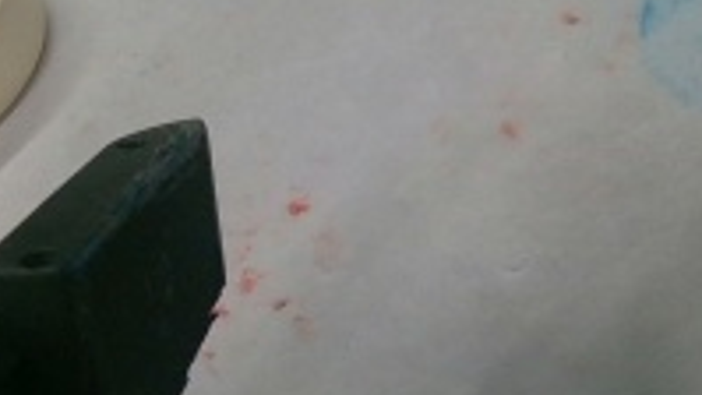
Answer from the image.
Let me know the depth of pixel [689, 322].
It's roughly 11.9 cm from the lens.
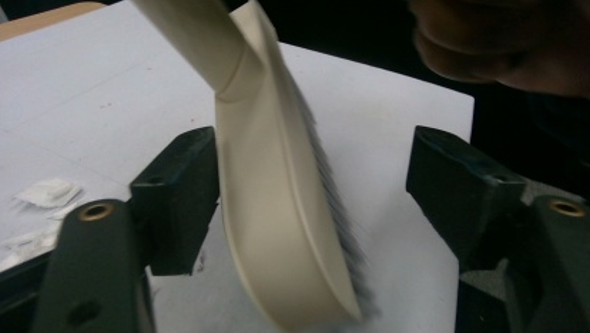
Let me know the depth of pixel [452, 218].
It's roughly 8.9 cm from the lens.
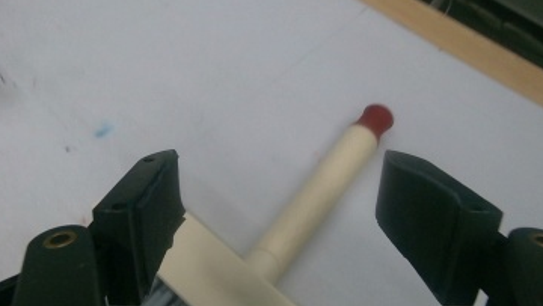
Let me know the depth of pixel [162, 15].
It's roughly 26.9 cm from the lens.
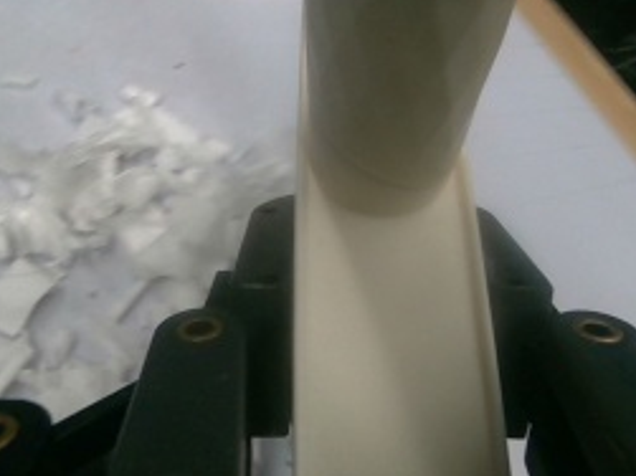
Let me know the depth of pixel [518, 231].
It's roughly 27.5 cm from the lens.
